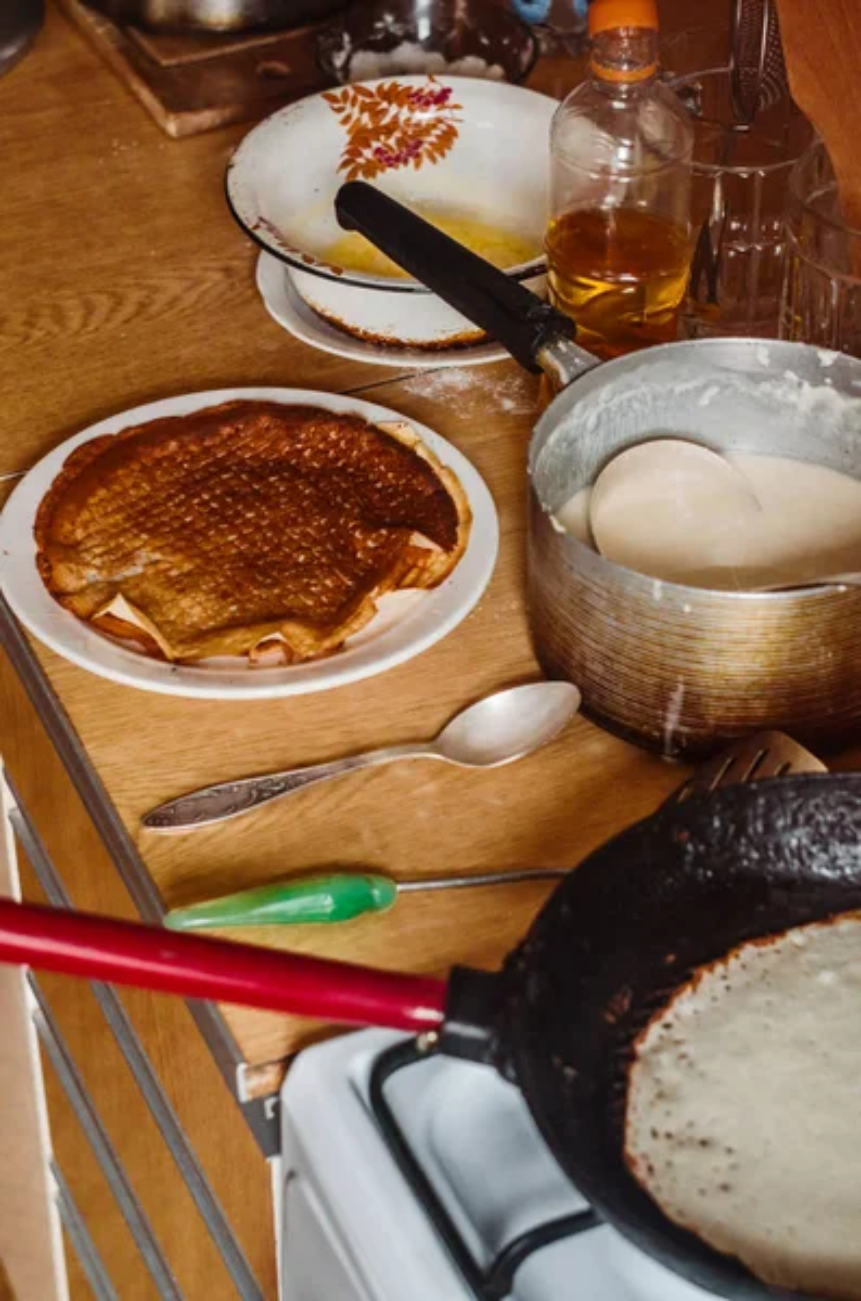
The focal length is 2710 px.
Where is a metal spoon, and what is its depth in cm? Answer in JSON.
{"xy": [456, 744], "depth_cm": 119.5}
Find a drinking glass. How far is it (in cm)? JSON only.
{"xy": [738, 209], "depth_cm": 137.2}
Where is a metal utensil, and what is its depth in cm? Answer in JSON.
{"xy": [387, 887], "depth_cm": 111.9}
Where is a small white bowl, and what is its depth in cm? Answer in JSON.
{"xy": [408, 168], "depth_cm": 154.2}
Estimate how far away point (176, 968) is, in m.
0.948
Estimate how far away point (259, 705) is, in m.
1.219
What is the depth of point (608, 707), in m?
1.179
